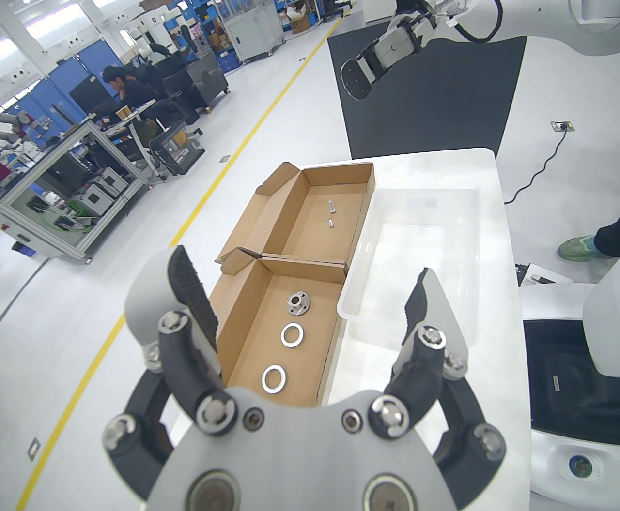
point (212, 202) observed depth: 223 centimeters
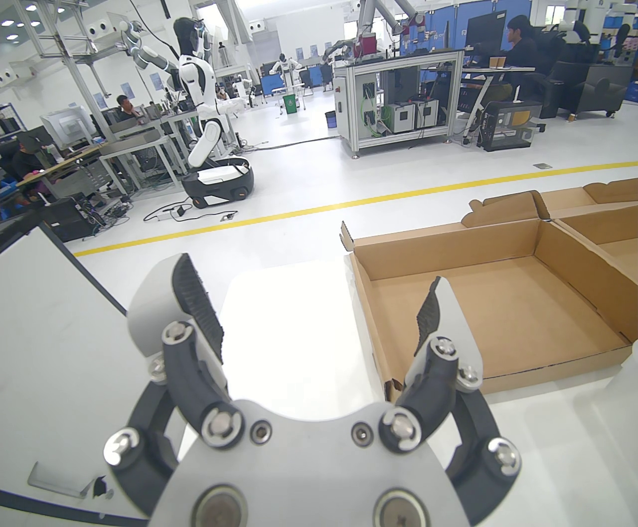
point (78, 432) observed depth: 38 centimeters
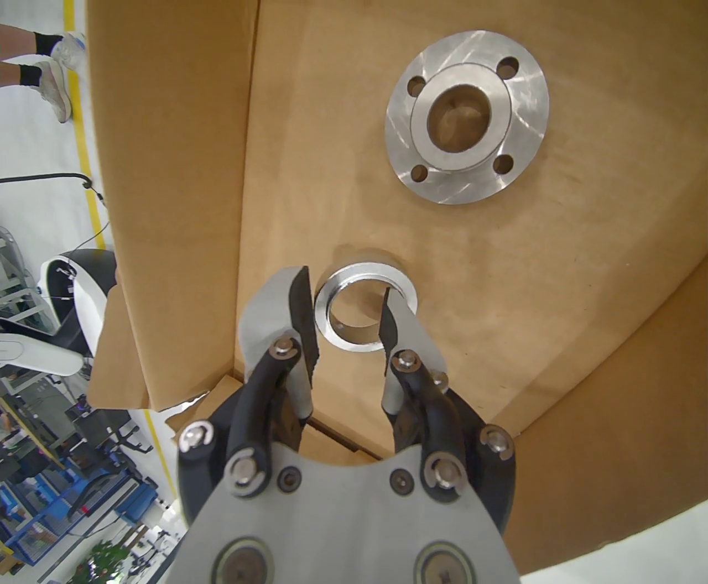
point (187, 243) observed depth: 14 centimeters
